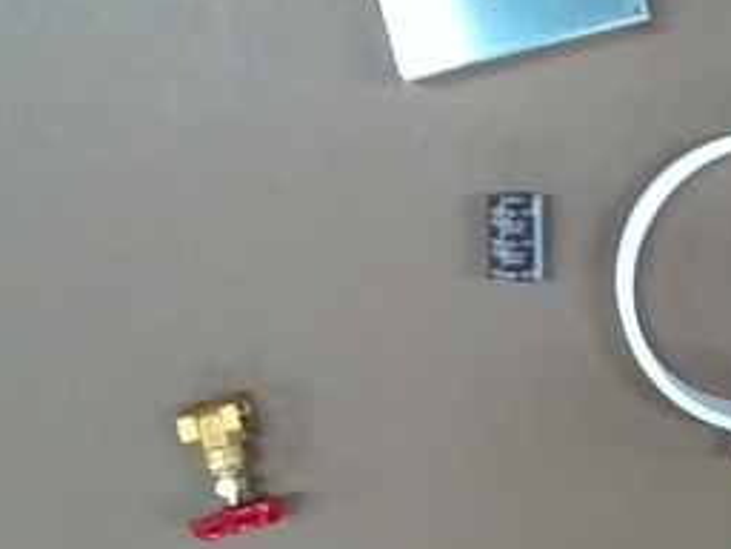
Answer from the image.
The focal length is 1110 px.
Operator: How do the surface at [612, 15] and the surface at [75, 193] compare, which is closer to the camera?
Robot: surface at [612, 15]
Operator: Camera distance of the surface at [361, 210]? In cm, please. Leave out the unit.
Robot: 61.7
Operator: dist the surface at [75, 193] to the surface at [361, 210]? In cm, please. Leave out the unit.
Robot: 15.6
